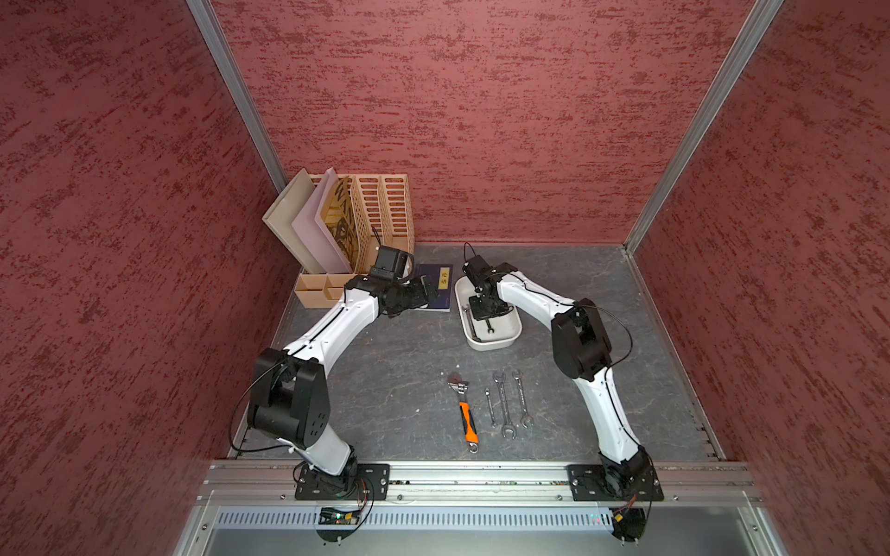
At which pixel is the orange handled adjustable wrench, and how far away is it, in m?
(456, 382), 0.895 m
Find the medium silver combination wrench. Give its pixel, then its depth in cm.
(527, 419), 84.4 cm
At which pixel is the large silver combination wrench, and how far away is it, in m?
(509, 431), 0.824 m
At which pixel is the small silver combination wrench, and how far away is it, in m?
(494, 422), 0.841 m
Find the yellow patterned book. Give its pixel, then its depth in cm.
(340, 217), 101.4 cm
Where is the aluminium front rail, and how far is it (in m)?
(693, 483), 0.774 m
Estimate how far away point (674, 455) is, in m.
0.80
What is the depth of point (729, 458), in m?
0.82
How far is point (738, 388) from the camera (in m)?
0.80
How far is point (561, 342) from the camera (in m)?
0.60
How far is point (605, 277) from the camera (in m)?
1.15
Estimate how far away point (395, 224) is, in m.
1.20
